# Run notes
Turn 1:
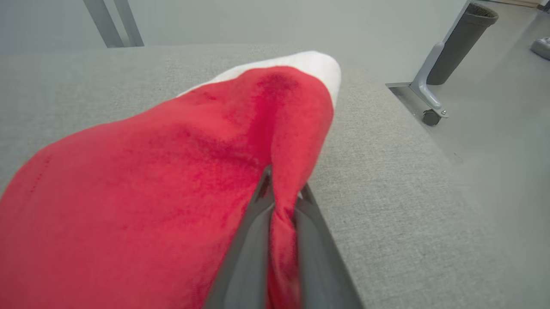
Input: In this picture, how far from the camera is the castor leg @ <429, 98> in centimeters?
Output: In camera coordinates, the castor leg @ <429, 98> has a depth of 89.9 centimetres.
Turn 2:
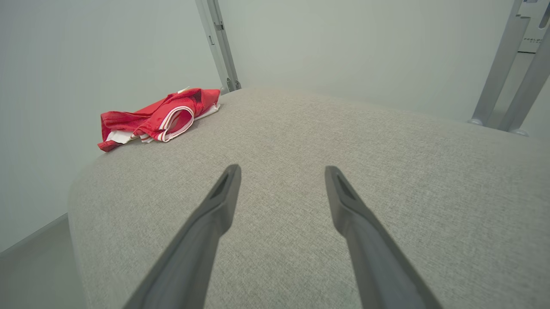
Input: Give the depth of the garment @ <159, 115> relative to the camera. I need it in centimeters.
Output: The range from the camera to the garment @ <159, 115> is 40.1 centimetres.
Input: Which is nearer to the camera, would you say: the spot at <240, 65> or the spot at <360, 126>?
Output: Between the spot at <240, 65> and the spot at <360, 126>, the one more in the foreground is the spot at <360, 126>.
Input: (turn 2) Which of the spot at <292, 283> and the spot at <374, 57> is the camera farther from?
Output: Of the spot at <292, 283> and the spot at <374, 57>, the one with the larger depth is the spot at <374, 57>.
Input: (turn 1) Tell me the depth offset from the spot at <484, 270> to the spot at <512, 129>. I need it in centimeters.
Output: Seen from the camera, the spot at <512, 129> lies further off than the spot at <484, 270> by about 73.7 centimetres.
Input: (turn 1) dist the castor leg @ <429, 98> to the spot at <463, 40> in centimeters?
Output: distance from the castor leg @ <429, 98> to the spot at <463, 40> is roughly 45.1 centimetres
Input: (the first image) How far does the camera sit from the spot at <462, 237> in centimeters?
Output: From the lens, the spot at <462, 237> is about 15.2 centimetres away.
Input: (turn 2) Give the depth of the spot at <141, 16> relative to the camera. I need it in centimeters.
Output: Measured from the camera, the spot at <141, 16> is 70.7 centimetres away.
